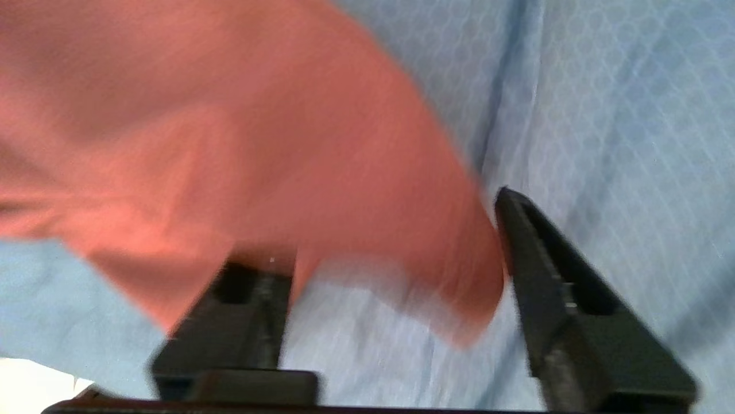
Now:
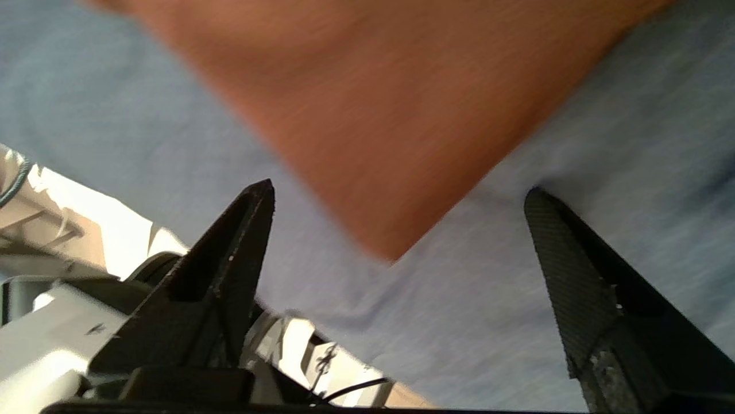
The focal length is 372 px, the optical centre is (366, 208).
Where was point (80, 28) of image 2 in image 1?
[2, 259]
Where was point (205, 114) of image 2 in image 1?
[107, 302]
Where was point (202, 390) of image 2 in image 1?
on the gripper
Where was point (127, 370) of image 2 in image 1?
on the gripper
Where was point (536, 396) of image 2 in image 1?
out of view
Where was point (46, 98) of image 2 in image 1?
out of view
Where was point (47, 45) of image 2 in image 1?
out of view
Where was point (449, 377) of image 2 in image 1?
out of view
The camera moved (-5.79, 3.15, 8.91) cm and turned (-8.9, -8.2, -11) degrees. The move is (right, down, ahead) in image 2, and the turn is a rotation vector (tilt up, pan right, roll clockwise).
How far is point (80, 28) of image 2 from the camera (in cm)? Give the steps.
In image 1: (2, 259)
Lens distortion: small
Without the rotation = (2, 259) rotated by (8.9, 8.2, 11) degrees = (95, 141)
Shift in y = 141 - 28 = 113 px
Pixels from centre = 141 - 208 = -67 px
Depth = (focal length * move down - pixels from centre * move ahead) / shift = (372 * 3.15 - (-67) * 8.91) / 113 = (1171.8 - (-596.97)) / 113 = 1768.77 / 113 = 15.7 cm
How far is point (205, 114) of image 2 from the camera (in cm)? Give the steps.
In image 1: (107, 302)
Lens distortion: small
Without the rotation = (107, 302) rotated by (8.9, 8.2, 11) degrees = (176, 197)
Shift in y = 197 - 114 = 83 px
Pixels from centre = 197 - 208 = -11 px
Depth = (focal length * move down - pixels from centre * move ahead) / shift = (372 * 3.15 - (-11) * 8.91) / 83 = (1171.8 - (-98.01)) / 83 = 1269.81 / 83 = 15.3 cm
